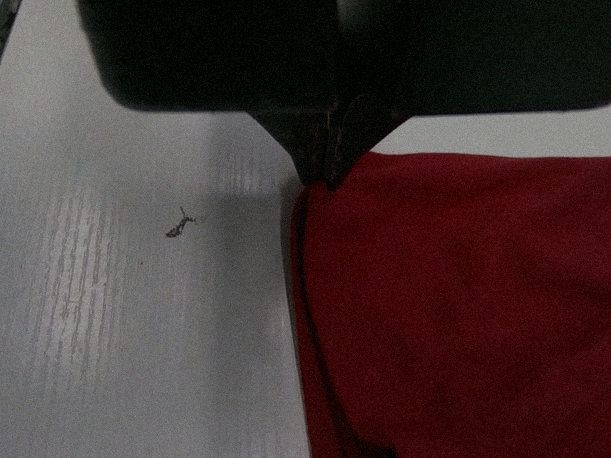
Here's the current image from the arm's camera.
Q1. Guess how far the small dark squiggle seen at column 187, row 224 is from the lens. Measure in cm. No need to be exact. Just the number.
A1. 14

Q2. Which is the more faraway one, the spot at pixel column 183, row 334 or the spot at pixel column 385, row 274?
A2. spot at pixel column 385, row 274

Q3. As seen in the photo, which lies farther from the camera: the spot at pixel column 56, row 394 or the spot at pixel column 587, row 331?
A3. spot at pixel column 587, row 331

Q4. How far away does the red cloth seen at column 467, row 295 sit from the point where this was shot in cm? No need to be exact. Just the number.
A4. 15

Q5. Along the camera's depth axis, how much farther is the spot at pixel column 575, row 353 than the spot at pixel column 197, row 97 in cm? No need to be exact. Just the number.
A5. 11

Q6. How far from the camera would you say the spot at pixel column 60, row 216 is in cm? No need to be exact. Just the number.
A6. 13

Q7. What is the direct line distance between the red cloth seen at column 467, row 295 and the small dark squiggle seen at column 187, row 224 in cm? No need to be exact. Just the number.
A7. 11

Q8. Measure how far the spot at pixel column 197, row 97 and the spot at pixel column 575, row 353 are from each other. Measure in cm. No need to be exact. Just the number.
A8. 17

